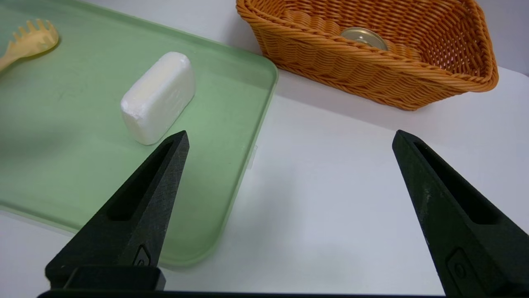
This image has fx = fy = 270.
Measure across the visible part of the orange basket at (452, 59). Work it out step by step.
Real span: about 26.3 cm
Edges: (263, 55), (493, 55)
Apparent span = 493 - 263 = 230 px
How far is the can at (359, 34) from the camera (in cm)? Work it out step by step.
Real span: about 5.7 cm
Edges: (344, 30), (386, 43)
Apparent span = sqrt((386 - 344)^2 + (43 - 30)^2) = 44 px
Depth = focal length * real span / apparent span = 270 * 5.7 / 44 = 35.0 cm
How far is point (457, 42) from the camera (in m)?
0.350
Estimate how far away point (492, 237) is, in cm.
6.8
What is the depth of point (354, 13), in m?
0.406
